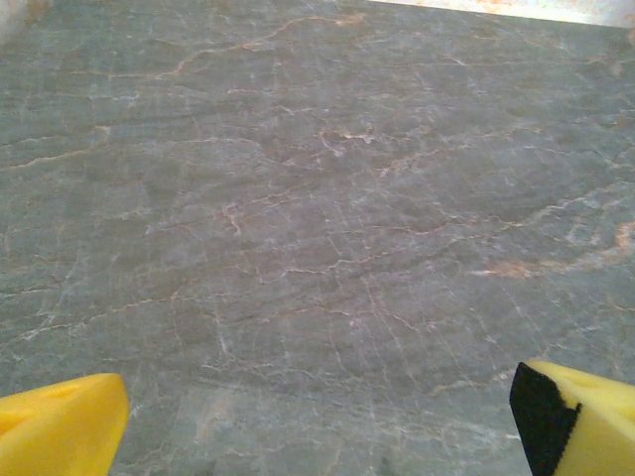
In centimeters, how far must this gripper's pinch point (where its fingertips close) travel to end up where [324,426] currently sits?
7.7

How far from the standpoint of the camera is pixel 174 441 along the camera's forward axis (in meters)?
0.153

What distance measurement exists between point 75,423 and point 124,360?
10.1 cm

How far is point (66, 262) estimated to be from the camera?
7.80 inches

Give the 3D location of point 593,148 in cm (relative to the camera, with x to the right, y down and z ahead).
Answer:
(19.7, -6.4, 27.1)

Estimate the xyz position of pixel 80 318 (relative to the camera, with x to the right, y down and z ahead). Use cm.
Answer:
(-10.8, 3.7, 18.1)

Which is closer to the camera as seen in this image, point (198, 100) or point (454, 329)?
point (454, 329)

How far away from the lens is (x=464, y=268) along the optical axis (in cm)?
20.7

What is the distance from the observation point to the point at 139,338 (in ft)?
0.579

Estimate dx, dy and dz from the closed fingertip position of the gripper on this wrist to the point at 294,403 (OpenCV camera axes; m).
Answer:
(-0.009, 0.034, 0.070)

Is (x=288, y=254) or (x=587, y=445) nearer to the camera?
(x=587, y=445)

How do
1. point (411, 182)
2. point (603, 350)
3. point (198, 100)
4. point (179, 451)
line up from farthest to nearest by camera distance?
point (198, 100) → point (411, 182) → point (603, 350) → point (179, 451)

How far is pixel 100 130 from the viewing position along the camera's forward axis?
0.850 feet

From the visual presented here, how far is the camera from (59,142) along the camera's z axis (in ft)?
0.822

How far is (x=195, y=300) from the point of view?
0.189 m

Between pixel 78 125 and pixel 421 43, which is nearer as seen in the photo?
pixel 78 125

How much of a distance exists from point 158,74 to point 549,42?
349 mm

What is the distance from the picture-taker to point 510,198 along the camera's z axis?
0.782ft

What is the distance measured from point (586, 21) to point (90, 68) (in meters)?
0.460

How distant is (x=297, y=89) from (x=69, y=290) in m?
0.204

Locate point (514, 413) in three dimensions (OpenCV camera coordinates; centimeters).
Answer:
(4.9, 4.2, 9.3)

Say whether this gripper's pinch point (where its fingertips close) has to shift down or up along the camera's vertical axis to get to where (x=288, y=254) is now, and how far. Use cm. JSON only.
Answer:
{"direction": "up", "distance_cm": 2.7}

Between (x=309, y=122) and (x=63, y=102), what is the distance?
17.5cm

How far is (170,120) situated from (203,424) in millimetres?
200

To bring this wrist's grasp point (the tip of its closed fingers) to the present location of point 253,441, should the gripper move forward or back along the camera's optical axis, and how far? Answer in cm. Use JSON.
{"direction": "forward", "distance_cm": 6.0}

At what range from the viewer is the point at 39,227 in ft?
0.689

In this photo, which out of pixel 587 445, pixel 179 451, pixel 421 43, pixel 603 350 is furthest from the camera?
pixel 421 43
